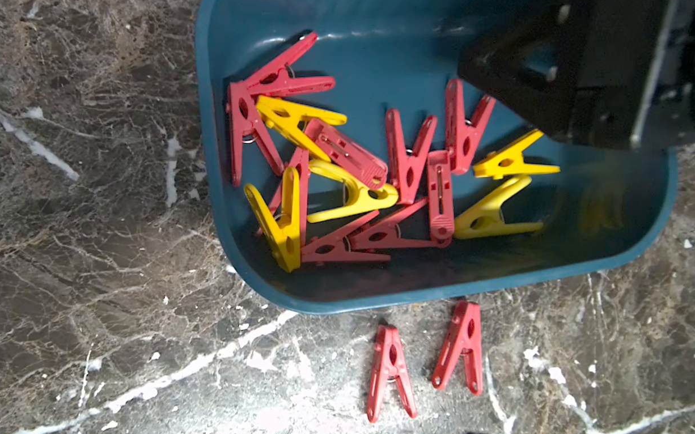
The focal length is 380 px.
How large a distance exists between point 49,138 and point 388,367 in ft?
0.779

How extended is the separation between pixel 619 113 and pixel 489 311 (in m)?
0.158

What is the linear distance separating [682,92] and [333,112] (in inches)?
5.99

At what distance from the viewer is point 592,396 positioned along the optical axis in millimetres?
303

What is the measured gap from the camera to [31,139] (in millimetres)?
188

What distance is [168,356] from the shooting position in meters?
0.206

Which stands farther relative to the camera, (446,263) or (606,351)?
(606,351)

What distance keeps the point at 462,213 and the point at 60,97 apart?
0.256 meters

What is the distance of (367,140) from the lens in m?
0.253

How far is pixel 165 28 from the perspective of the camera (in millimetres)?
217

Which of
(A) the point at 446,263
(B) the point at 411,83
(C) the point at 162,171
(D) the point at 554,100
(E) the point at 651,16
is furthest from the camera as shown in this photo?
(B) the point at 411,83

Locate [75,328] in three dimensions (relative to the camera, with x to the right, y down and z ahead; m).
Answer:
(-0.155, 0.060, 0.189)

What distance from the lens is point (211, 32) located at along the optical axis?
16.9cm

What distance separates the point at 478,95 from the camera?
0.280 meters

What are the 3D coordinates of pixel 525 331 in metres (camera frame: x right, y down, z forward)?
(0.117, 0.074, 0.288)

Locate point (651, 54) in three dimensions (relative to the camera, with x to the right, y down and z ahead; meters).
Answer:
(0.092, -0.047, 0.144)

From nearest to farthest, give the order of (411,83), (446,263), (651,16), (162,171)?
(651,16) < (162,171) < (446,263) < (411,83)

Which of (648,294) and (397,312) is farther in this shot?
(648,294)

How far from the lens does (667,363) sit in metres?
0.325

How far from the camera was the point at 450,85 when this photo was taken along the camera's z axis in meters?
0.272

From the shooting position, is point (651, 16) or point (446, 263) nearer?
point (651, 16)

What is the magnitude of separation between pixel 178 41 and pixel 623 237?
0.270 metres

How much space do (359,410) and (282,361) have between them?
2.33 inches
